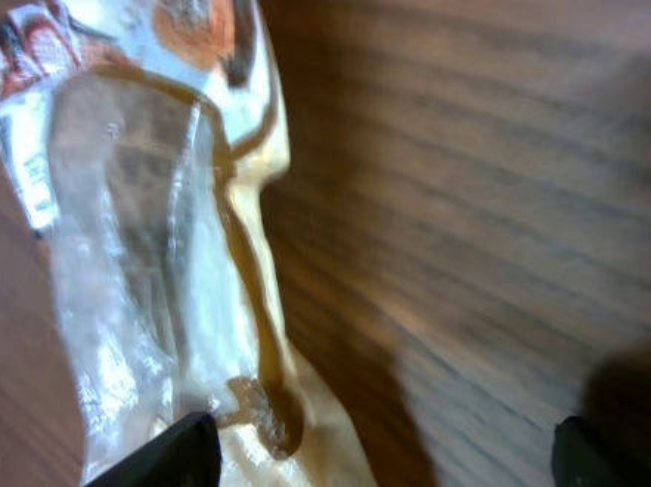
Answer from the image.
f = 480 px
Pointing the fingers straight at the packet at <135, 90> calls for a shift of 7 centimeters to the left and 6 centimeters up.
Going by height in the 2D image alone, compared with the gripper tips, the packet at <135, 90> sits higher.
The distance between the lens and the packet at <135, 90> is 12 centimeters.
